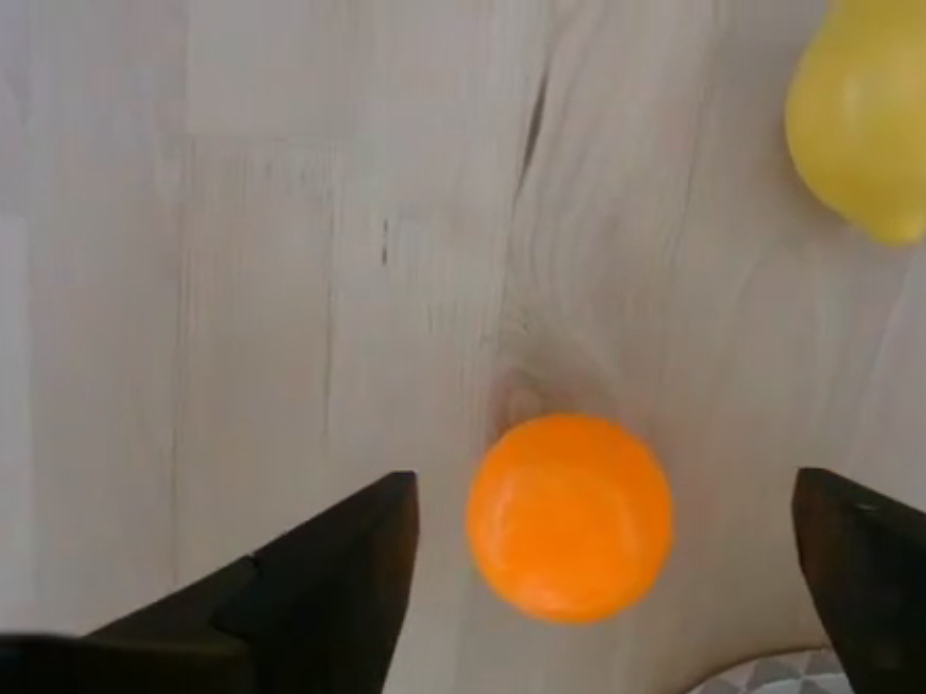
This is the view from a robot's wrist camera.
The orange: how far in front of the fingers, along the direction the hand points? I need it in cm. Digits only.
3.7
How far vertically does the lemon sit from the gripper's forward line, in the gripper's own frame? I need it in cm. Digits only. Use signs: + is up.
+6.5
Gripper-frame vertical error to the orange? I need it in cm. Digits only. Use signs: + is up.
-2.6
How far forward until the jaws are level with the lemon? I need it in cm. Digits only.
5.0
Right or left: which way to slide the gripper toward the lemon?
right
